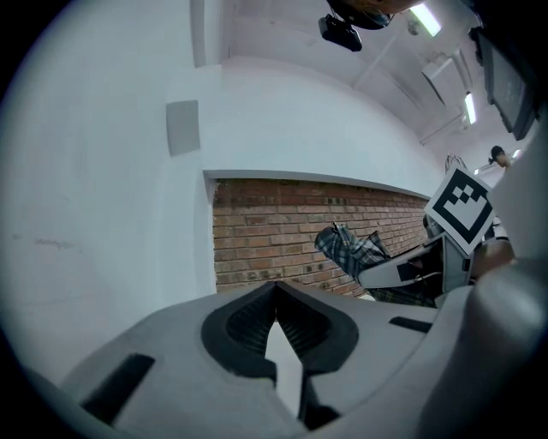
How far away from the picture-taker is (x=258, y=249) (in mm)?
673

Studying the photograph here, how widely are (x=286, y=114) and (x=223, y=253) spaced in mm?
938

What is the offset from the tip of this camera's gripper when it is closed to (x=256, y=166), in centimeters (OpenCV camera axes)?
(-9.6, -30.8, 48.5)

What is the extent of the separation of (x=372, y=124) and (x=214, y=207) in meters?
1.734

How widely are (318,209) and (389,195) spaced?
3.025ft

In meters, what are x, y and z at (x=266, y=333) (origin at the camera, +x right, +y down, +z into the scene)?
(-0.007, 0.096, 0.087)

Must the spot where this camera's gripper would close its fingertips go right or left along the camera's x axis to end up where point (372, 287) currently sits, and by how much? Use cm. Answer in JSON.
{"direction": "right", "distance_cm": 11.4}

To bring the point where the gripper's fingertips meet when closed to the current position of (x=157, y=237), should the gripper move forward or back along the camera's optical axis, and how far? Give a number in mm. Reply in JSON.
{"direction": "forward", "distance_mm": 274}

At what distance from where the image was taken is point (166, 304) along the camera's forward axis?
343 millimetres

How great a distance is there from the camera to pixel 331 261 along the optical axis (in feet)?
2.474

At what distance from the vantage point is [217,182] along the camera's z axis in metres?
0.697

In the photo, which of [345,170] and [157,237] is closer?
[157,237]

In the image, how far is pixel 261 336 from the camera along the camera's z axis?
8.1 cm

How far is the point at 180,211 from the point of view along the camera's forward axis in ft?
1.419

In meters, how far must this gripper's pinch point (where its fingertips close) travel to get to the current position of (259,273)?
0.594

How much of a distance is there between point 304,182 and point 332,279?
25.90 inches

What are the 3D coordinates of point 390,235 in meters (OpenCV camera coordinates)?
(1.048, 0.147, 0.937)

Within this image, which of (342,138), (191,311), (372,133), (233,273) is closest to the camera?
(191,311)

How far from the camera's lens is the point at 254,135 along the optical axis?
624mm

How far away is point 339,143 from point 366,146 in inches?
13.81

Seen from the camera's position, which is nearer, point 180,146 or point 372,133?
point 180,146

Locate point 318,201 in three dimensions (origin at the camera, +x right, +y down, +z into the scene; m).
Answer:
(0.293, -0.120, 0.821)

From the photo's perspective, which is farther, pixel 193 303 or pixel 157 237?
pixel 157 237

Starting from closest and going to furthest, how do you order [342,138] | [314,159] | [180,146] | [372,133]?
[180,146] → [314,159] → [342,138] → [372,133]

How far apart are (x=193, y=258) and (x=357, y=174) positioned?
3.359 feet

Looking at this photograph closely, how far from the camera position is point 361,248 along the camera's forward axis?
16.1 centimetres

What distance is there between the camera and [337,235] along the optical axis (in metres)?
0.209
